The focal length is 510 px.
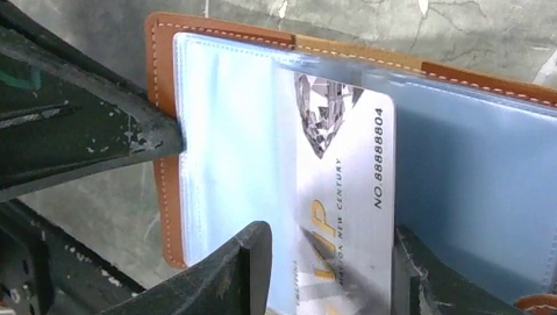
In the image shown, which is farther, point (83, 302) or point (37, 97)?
point (83, 302)

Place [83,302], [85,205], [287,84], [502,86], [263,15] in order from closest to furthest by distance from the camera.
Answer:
[502,86] < [287,84] < [263,15] < [85,205] < [83,302]

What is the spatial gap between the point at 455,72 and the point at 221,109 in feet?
0.258

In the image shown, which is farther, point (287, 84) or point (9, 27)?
point (9, 27)

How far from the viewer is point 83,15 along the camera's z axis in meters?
0.242

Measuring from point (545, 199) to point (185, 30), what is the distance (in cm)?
12.4

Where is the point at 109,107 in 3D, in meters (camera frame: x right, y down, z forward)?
(-0.057, -0.017, 0.183)

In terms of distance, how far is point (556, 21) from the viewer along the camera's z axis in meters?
0.112

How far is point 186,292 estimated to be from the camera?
96 millimetres

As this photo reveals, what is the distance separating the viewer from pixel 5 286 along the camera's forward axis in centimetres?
37.2

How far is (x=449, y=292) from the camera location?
0.087 meters

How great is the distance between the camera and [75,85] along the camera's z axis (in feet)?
0.590

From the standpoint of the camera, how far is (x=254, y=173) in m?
0.170

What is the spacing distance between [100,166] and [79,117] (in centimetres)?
1.8

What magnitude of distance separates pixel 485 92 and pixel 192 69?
0.097 meters

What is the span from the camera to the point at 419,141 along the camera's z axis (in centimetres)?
13.3

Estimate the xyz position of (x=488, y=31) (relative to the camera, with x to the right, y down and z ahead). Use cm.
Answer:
(5.3, -3.2, 12.3)

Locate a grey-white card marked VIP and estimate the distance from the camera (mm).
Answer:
(347, 190), 138 mm
